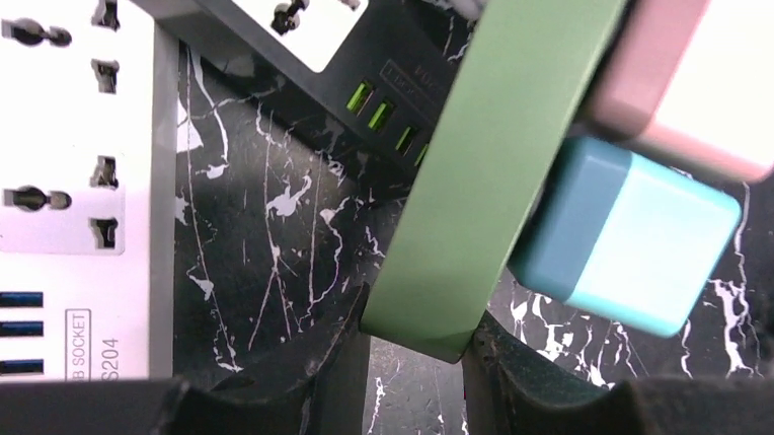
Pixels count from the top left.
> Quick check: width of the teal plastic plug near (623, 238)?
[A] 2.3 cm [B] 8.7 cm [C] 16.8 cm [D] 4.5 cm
D
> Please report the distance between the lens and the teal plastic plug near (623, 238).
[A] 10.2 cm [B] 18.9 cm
A
